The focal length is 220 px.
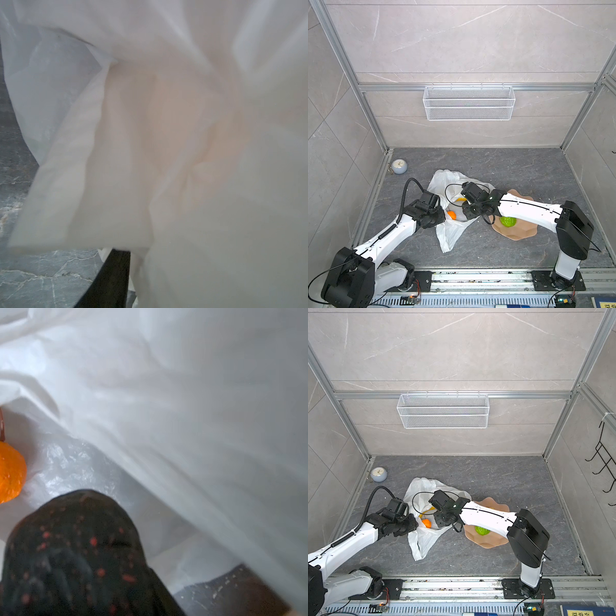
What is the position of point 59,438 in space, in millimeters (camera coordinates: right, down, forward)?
(-75, -18, 164)

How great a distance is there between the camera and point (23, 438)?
0.516ft

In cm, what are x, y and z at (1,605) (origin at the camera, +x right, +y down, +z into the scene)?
(-4.7, 4.2, 6.0)

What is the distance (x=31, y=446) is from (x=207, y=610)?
0.595ft

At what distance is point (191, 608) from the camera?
191 mm

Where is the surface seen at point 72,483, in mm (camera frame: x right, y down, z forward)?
(-65, 17, 168)

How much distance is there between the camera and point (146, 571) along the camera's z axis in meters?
0.078

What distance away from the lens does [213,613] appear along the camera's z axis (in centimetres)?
19.4

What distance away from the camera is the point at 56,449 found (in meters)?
0.164

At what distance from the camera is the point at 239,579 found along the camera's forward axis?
0.196 m

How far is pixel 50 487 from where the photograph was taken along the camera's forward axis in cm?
16.4

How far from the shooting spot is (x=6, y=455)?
0.418ft

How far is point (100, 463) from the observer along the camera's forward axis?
0.171 m
